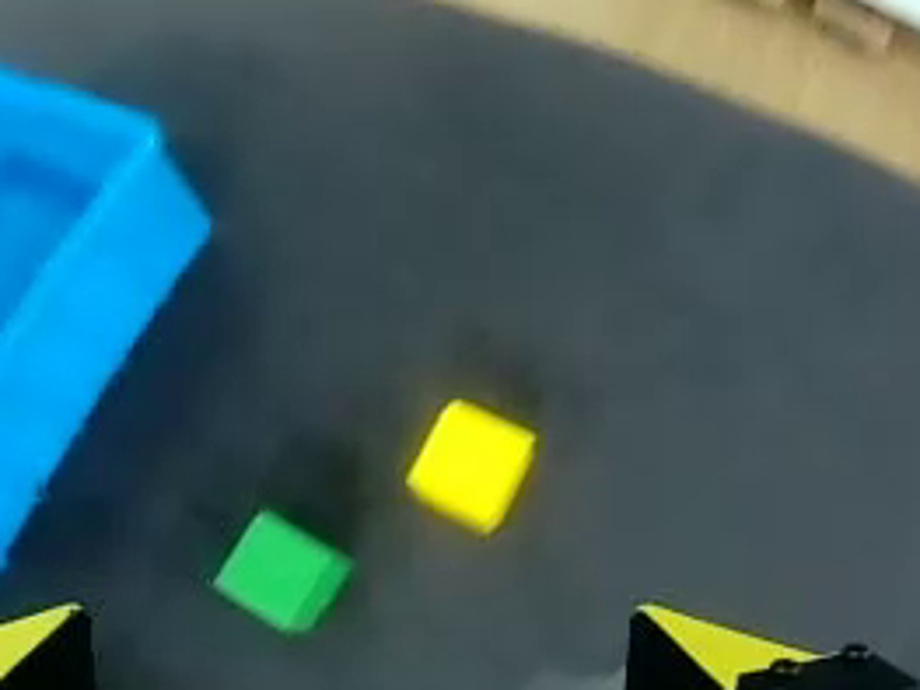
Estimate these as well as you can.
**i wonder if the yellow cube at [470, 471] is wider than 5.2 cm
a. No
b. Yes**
a

